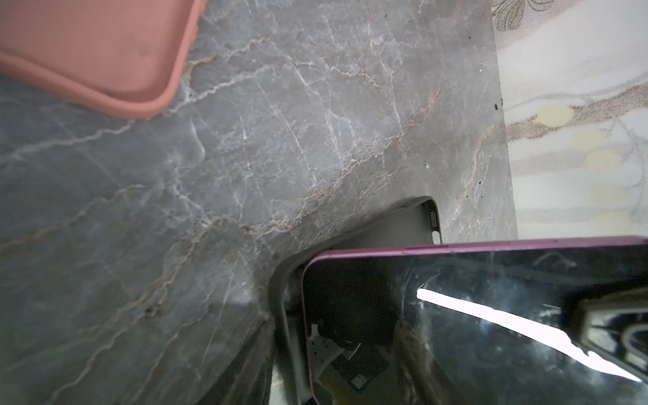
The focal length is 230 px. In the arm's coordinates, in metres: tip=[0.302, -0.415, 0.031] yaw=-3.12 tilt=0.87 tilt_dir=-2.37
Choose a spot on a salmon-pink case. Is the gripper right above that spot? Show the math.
Salmon-pink case: at (104, 52)
Spot straight below the gripper: (320, 325)
Gap right in the image ≈ -0.073 m
Gap up in the image ≈ 0.090 m
Image right, in the arm's axes = (cos(yaw), sin(yaw)) = (cos(-3.12), sin(-3.12)) = (-1.000, -0.022)
Image up, in the arm's axes = (-sin(yaw), cos(yaw)) = (0.022, -1.000)
Move = gap right × image right + gap up × image up = -0.073 × (-1.000, -0.022) + 0.090 × (0.022, -1.000) = (0.075, -0.088) m
New position = tip + move = (0.302, -0.415) + (0.075, -0.088) = (0.377, -0.503) m
Distance to move = √(0.075² + (-0.088)²) = 0.116 m
Lined up (within 0.02 m)? 0.116 ≥ 0.02, so no
